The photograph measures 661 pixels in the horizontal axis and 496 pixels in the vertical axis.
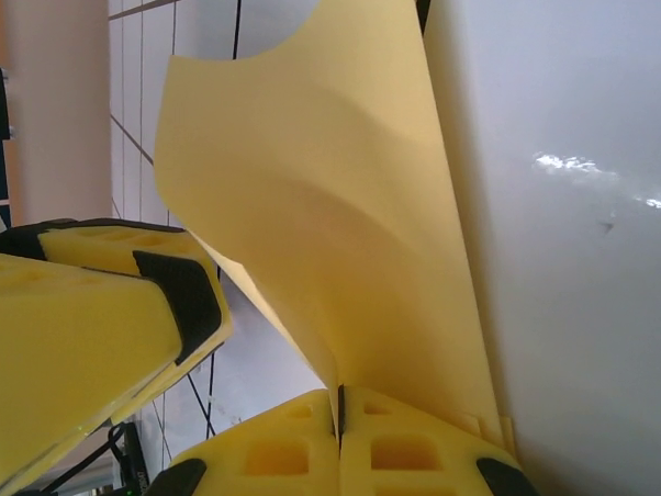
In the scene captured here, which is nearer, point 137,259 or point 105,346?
point 105,346

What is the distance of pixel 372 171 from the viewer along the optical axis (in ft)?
0.288

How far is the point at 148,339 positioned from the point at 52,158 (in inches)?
21.51

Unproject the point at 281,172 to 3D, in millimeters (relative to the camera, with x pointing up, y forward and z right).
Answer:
(19, 109, -12)

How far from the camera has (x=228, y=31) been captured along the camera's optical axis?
0.546 ft

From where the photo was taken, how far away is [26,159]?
0.510 m

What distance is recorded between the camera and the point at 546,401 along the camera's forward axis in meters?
0.064

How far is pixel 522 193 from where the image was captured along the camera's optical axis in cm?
6.6

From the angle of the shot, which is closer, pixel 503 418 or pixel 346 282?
pixel 503 418

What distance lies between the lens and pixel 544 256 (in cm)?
6.3

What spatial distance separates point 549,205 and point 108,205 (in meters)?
0.595

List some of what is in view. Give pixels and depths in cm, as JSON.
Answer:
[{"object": "sheet", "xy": [331, 182], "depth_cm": 9.7}]

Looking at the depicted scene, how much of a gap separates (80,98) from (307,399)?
1.817 feet

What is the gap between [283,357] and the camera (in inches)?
5.54

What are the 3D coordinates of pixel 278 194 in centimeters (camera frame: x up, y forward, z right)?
(1.3, 10.9, -1.3)

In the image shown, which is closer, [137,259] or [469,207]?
[469,207]

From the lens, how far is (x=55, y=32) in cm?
47.8

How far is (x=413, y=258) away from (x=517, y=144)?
0.027 metres
